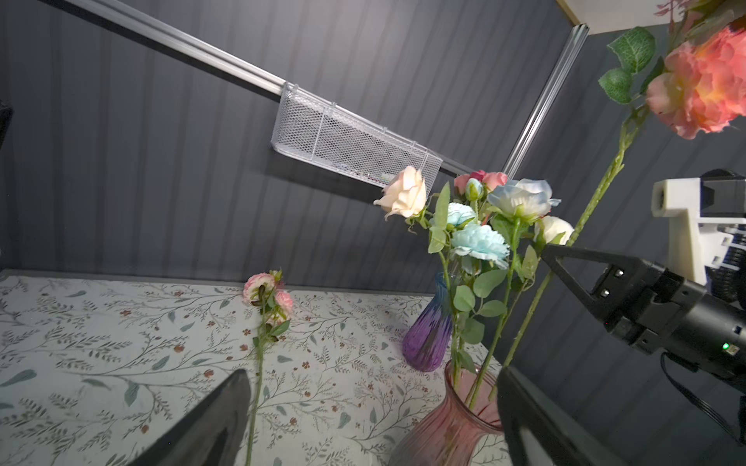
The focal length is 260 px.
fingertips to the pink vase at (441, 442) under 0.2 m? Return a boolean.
false
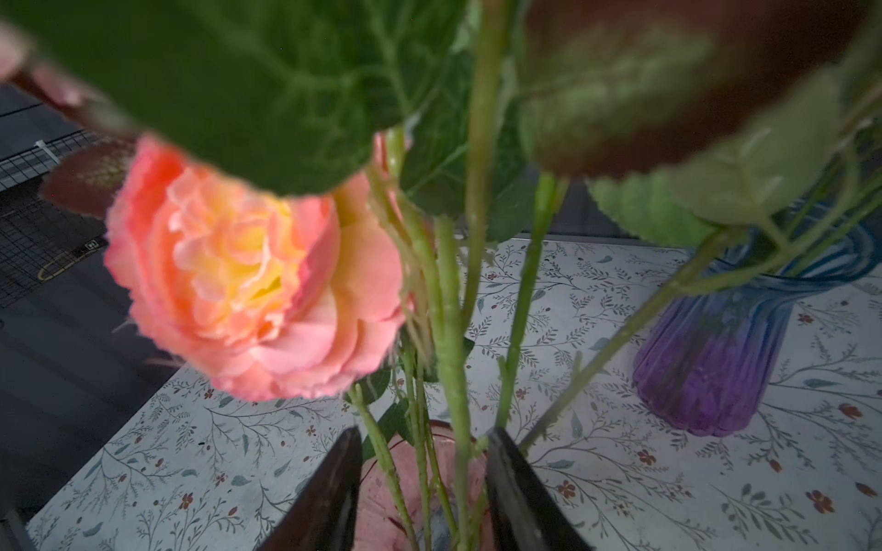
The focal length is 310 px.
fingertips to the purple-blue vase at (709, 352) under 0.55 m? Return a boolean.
true
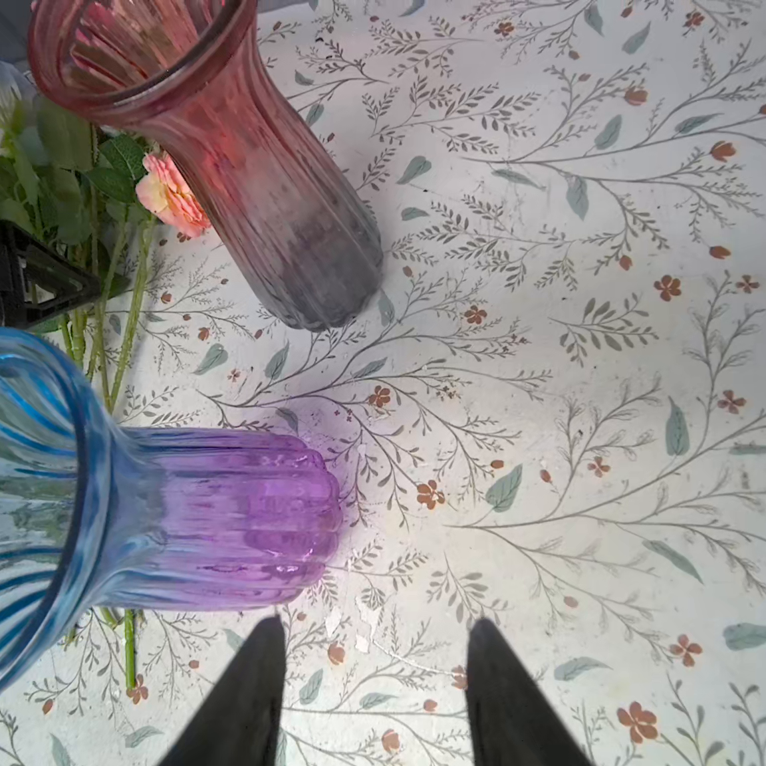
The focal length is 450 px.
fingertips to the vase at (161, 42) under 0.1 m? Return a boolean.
false
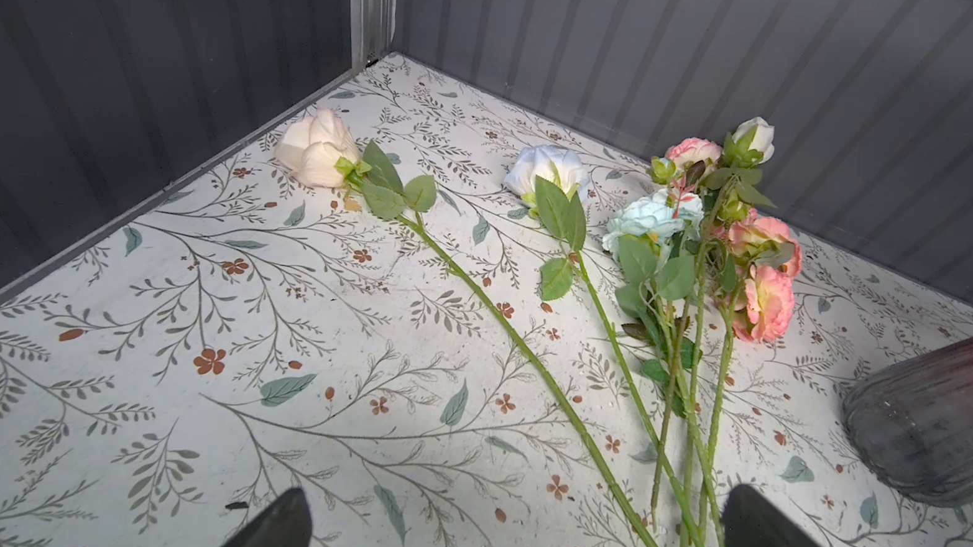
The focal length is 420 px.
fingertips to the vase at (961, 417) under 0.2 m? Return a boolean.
false
